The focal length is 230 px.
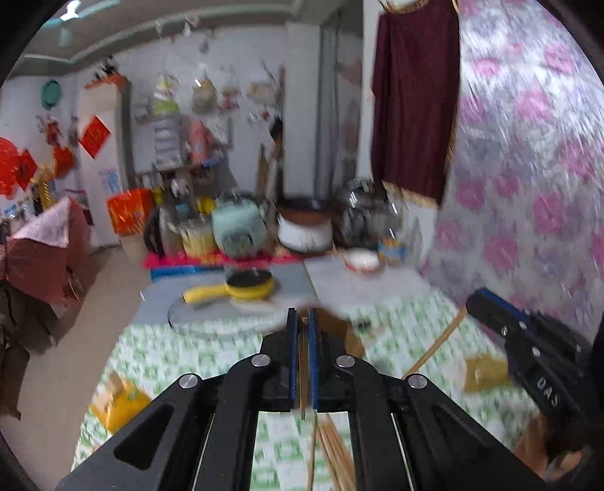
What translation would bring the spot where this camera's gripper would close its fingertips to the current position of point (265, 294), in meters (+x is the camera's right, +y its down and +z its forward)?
(-0.111, 0.074, 0.550)

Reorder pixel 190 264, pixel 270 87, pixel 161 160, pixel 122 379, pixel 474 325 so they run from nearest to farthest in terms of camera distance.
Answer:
pixel 122 379 → pixel 474 325 → pixel 190 264 → pixel 161 160 → pixel 270 87

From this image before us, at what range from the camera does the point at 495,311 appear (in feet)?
0.37

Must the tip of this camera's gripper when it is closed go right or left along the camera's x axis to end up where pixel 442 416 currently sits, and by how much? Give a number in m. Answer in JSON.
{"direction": "right", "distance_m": 0.042}

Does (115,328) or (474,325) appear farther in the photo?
(115,328)

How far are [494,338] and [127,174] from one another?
9.194 ft

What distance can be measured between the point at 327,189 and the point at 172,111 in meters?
1.72

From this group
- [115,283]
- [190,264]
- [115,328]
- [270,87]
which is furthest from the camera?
[270,87]

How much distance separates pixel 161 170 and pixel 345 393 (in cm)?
213.9

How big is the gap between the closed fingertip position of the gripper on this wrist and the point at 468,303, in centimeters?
12.0

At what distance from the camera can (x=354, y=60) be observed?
172.1 cm

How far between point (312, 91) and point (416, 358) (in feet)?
7.34

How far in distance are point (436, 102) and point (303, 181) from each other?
1.77 meters

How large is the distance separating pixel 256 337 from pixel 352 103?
7.777ft

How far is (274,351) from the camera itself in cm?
8.5

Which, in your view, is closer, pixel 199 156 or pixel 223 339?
pixel 223 339

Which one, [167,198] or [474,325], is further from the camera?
[167,198]

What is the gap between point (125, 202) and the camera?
4.655ft

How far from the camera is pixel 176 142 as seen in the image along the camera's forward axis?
5.274ft

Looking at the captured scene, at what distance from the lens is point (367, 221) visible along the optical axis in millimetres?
911

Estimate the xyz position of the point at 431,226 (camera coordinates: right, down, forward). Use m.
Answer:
(0.497, -0.119, 0.800)

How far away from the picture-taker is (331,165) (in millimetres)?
2270

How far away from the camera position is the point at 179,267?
0.84 metres

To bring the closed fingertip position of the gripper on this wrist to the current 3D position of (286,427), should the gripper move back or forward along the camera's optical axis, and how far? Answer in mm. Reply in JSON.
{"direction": "forward", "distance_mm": 187}

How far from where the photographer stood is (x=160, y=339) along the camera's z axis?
0.49 meters

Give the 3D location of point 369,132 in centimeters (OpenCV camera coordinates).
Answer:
(35.7, -68.2, 109.7)

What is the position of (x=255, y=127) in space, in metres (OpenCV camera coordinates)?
(-0.474, -1.286, 2.009)
